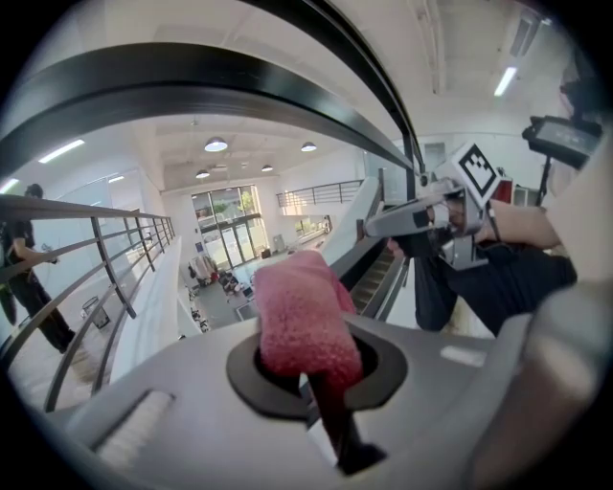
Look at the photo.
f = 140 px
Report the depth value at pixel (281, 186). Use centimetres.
Approx. 753.3 centimetres
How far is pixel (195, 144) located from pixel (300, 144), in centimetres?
Approx. 389.5 centimetres
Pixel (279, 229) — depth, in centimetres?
Approx. 794.4 centimetres
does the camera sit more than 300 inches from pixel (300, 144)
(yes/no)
No
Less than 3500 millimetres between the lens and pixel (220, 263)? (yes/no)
No
